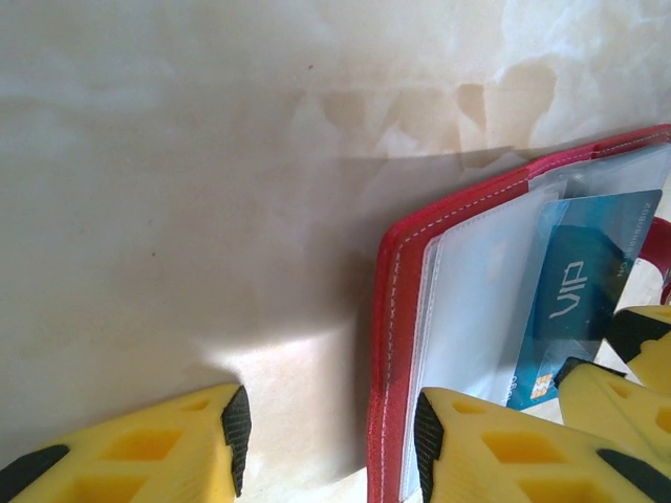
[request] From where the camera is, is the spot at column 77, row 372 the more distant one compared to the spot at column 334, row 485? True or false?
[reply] False.
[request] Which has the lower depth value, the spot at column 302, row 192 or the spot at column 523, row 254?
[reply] spot at column 302, row 192
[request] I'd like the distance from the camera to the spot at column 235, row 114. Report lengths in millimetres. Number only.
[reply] 67
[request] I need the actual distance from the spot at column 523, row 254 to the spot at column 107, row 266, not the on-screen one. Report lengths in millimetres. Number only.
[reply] 106
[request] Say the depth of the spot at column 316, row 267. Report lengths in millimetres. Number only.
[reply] 91
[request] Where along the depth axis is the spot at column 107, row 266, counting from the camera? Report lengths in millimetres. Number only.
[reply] 66
